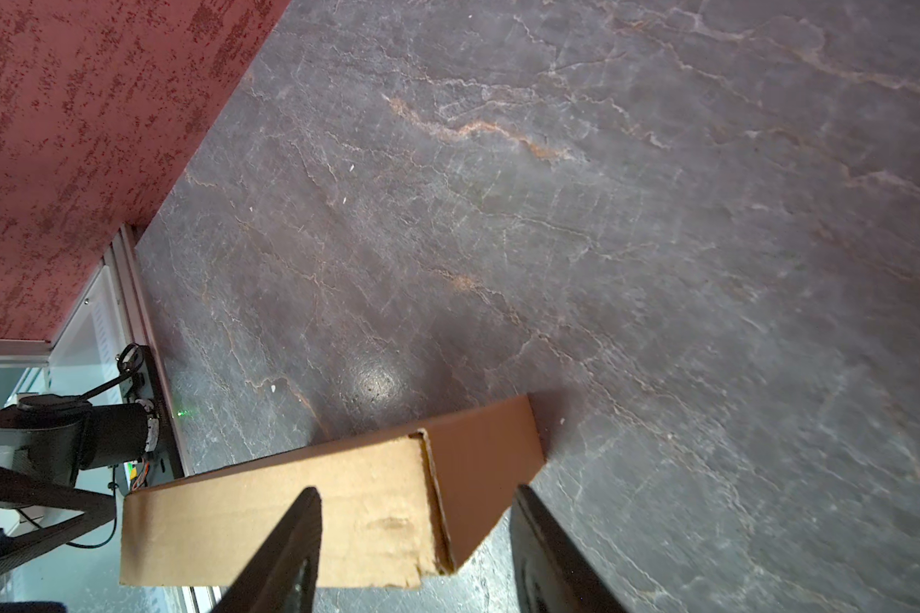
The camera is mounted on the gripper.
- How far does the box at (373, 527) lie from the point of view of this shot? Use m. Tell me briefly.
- The camera is 0.122 metres from the box at (373, 527).
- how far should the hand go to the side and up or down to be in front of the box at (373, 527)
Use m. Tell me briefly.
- 0.011 metres left and 0.030 metres down, then it's aligned.
